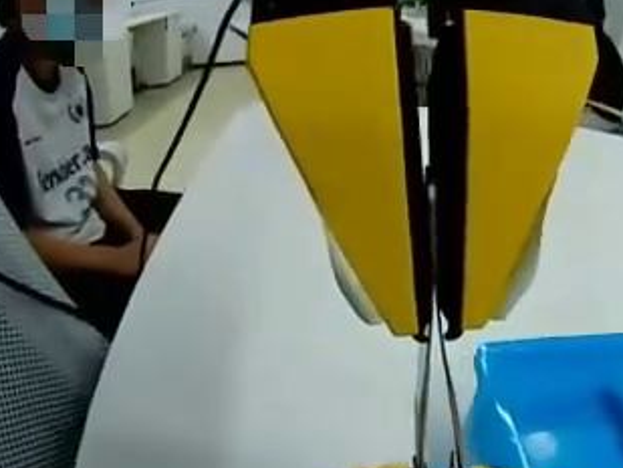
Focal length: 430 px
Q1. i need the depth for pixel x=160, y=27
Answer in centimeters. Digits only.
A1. 350.1

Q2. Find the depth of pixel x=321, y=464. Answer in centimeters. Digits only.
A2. 19.5

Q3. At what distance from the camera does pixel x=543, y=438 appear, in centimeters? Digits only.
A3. 18.9

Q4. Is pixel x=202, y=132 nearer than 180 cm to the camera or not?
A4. No

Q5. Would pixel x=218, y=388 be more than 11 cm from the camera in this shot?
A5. Yes

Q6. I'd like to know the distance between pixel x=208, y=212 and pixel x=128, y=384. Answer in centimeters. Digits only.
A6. 19.8

